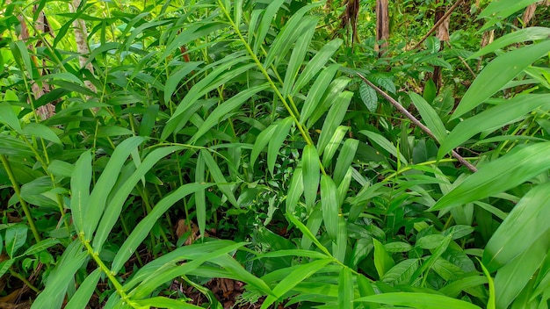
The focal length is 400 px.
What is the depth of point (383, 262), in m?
1.113
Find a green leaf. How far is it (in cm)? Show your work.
Location: (125, 193)
Opposite edges: (92, 246), (166, 147)
Size in pixels = √((166 − 92)² + (246 − 147)²) = 124 px
True size ≈ 31.6 cm
Distance = focal length × true size / size in pixels = 400 × 31.6 / 124 = 101.9 cm
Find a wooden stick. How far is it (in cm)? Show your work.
Location: (416, 121)
Opposite edges: (357, 74), (474, 172)
Size in pixels = √((474 − 357)² + (172 − 74)²) = 153 px
True size ≈ 50.4 cm
Distance = focal length × true size / size in pixels = 400 × 50.4 / 153 = 131.8 cm
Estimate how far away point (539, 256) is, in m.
0.813
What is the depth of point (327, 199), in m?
1.140
